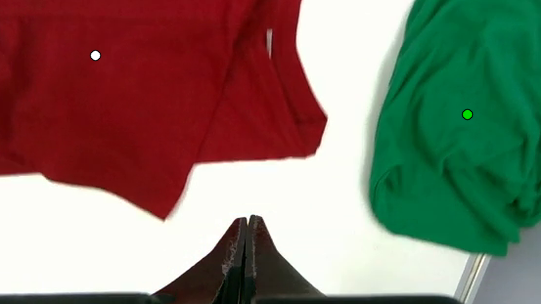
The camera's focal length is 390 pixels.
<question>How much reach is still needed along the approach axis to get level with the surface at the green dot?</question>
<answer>18.3 cm along the approach axis.</answer>
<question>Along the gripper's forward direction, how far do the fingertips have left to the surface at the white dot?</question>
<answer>About 21.1 cm.</answer>
